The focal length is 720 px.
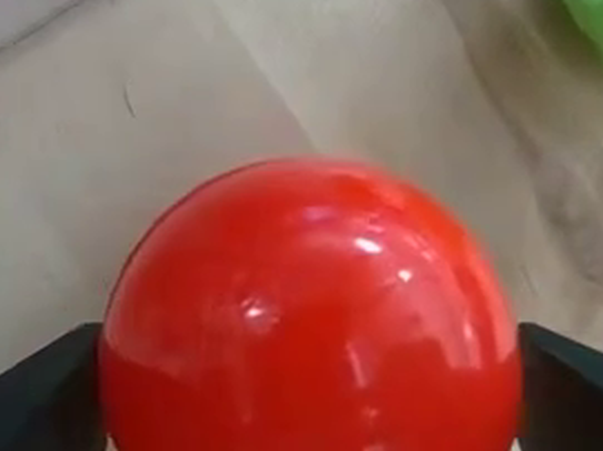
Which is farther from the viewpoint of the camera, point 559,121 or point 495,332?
point 559,121

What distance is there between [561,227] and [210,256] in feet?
0.242

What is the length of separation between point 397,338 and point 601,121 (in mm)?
75

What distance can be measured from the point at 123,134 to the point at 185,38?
19mm

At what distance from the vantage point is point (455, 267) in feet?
0.282

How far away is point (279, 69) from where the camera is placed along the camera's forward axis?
0.122 meters

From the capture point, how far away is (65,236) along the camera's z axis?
0.115 metres

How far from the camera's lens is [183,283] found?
82 mm

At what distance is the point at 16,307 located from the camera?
11.3cm

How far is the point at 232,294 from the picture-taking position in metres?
0.080

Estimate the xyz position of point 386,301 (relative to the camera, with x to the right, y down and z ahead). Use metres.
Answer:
(0.009, 0.008, 0.081)

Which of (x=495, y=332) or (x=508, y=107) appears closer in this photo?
(x=495, y=332)

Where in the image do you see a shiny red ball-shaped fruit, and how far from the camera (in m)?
(310, 367), 0.079 m

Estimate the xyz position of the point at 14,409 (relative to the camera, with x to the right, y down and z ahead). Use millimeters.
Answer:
(-30, 19, 74)

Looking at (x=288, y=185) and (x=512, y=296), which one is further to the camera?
(x=512, y=296)

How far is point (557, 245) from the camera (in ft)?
0.425

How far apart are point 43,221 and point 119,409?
41 millimetres

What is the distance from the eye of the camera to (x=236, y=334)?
79 millimetres
